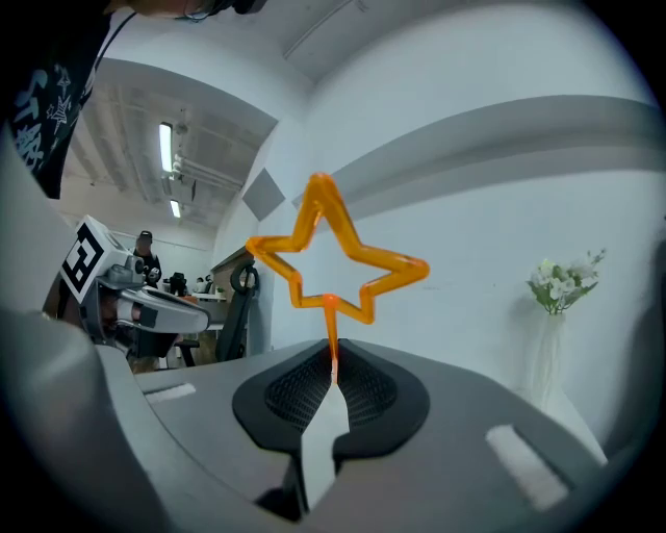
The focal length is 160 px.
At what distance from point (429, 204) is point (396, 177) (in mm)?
178

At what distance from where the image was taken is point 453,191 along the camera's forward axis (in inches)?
15.34

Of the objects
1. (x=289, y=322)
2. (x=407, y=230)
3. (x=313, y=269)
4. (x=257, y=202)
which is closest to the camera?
(x=407, y=230)

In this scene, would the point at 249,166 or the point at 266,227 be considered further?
the point at 249,166

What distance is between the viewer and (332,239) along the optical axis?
0.735m

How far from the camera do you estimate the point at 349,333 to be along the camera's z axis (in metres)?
0.589

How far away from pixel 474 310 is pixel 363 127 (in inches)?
27.34

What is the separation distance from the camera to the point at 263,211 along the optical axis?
0.919m

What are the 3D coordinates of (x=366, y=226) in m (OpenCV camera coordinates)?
(0.127, -0.149, 0.606)

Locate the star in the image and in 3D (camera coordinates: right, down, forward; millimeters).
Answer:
(333, 254), at (-5, -43, 714)

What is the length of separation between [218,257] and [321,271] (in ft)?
11.407

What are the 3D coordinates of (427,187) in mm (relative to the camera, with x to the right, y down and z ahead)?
(308, -254, 450)

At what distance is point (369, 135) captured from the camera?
444 millimetres

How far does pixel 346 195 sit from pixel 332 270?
1.168ft

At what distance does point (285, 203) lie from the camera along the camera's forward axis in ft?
2.486

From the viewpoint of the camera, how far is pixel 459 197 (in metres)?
0.377

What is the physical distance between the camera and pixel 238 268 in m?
0.626

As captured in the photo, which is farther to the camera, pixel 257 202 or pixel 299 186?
pixel 257 202
